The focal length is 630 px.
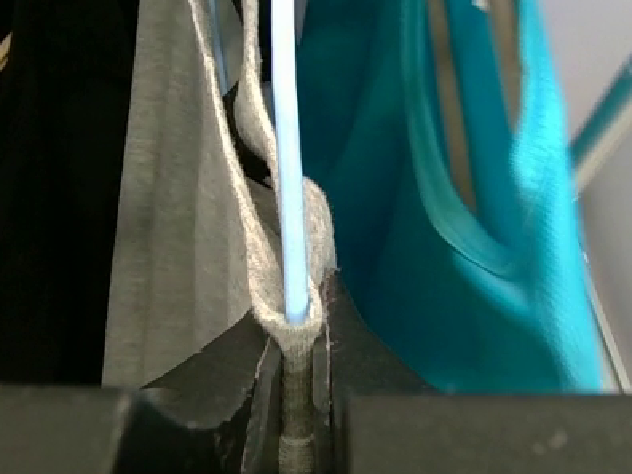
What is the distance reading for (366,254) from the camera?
1.263 ft

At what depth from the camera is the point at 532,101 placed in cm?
17.8

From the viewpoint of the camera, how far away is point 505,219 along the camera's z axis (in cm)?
20.1

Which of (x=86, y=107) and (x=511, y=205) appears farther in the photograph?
(x=86, y=107)

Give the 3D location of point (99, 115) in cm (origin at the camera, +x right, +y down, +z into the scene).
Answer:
(-10.8, -6.1, 31.2)

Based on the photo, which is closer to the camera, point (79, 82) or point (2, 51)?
point (2, 51)

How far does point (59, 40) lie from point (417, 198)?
17.2cm

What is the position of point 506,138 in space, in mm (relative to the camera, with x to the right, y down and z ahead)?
(62, -32, 201)

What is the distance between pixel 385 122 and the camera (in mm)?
320

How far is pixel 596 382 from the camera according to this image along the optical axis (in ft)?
0.52

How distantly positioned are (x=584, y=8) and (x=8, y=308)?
48.9 cm

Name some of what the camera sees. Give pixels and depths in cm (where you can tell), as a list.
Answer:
- hanger [283,63]
- teal garment [465,91]: 24.3 cm

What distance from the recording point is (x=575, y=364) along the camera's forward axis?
0.526 ft

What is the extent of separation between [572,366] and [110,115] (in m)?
0.25

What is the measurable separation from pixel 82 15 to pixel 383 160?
160mm

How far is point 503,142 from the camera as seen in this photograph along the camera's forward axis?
0.20m

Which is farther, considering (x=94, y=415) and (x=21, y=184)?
(x=21, y=184)

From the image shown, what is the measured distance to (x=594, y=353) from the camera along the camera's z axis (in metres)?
0.16
